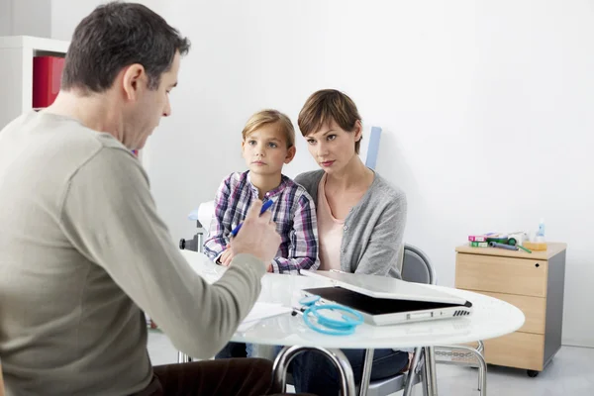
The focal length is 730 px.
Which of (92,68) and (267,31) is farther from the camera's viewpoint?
(267,31)

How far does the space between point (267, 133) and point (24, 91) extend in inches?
65.8

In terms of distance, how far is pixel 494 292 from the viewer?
141 inches

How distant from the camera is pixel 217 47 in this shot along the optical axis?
4.81m

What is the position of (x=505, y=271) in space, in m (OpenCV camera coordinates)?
(1.02, 0.36, 3.54)

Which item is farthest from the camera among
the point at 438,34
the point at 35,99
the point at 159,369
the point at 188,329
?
the point at 438,34

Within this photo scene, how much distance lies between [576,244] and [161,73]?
332 centimetres

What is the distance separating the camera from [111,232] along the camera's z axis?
3.34ft

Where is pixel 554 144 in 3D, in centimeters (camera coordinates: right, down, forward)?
(143, -30, 402)

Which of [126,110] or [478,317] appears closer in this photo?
[126,110]

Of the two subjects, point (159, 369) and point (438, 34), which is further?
point (438, 34)

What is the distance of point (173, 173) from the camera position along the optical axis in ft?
16.2

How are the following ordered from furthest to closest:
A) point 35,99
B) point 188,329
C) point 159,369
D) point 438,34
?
point 438,34, point 35,99, point 159,369, point 188,329

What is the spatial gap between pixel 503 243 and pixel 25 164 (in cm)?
298

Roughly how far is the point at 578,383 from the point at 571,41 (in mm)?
1829

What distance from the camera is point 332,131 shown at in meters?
2.25

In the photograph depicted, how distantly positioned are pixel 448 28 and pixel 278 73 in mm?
1110

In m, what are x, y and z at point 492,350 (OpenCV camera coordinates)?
(0.96, 0.75, 3.58)

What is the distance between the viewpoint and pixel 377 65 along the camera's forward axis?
14.4ft

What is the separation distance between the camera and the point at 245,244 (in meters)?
1.34

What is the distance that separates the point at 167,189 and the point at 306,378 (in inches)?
125

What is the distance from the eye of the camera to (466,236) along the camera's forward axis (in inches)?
166

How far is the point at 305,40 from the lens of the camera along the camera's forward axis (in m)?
4.59
